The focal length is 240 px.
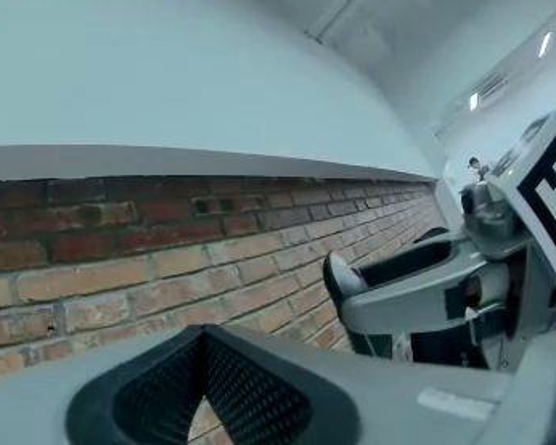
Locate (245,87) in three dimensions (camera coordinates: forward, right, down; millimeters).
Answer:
(630, -74, -380)

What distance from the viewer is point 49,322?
0.242 m

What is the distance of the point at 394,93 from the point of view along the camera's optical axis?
3.066 m

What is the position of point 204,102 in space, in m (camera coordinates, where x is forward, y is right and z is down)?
(0.480, -0.147, -0.267)

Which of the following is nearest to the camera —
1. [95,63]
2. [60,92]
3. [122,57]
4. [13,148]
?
[13,148]

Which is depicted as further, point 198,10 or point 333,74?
point 333,74

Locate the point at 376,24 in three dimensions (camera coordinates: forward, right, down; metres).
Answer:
(2.422, 1.312, -2.214)

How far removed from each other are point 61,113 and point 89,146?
0.076 metres

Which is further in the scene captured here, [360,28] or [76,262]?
[360,28]

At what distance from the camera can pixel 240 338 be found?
9.8cm

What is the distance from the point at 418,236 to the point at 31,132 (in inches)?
75.55

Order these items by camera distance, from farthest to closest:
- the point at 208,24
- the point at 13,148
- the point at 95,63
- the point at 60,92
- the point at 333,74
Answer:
1. the point at 333,74
2. the point at 208,24
3. the point at 95,63
4. the point at 60,92
5. the point at 13,148

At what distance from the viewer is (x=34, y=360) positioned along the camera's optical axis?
0.679 feet

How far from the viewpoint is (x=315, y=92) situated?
3.384ft

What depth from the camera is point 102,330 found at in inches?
11.71

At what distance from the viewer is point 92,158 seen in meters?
0.290

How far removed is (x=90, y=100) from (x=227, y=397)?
0.438 meters

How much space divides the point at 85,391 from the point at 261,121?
63.1 cm

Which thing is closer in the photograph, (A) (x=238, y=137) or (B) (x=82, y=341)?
(B) (x=82, y=341)

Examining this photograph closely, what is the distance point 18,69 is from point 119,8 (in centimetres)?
41.5

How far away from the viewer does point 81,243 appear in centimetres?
31.8

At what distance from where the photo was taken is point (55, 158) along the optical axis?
245mm

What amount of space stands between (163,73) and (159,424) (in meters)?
0.579
